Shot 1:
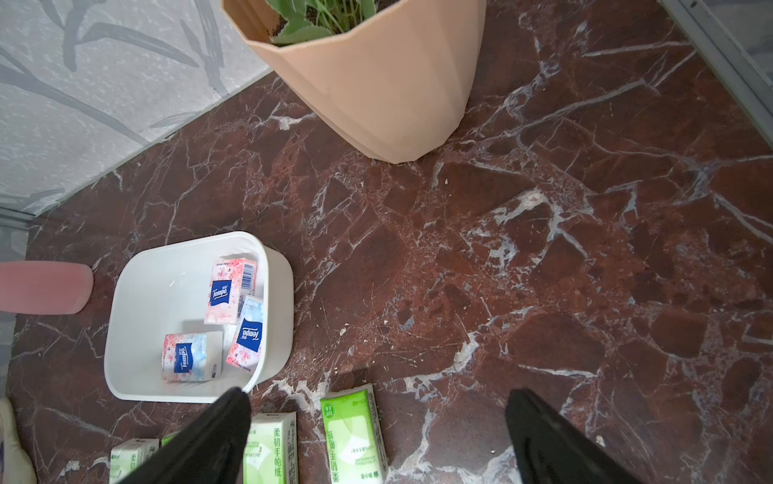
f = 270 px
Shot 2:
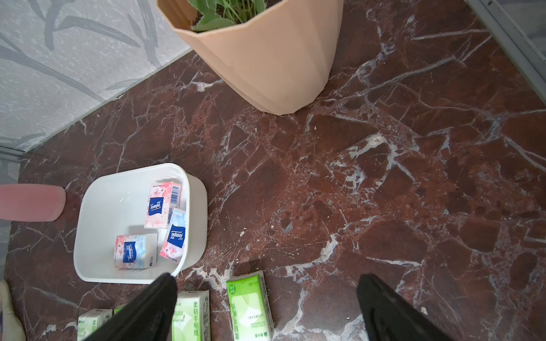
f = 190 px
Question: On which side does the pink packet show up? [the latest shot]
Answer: left

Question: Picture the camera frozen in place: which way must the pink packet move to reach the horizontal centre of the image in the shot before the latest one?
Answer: right

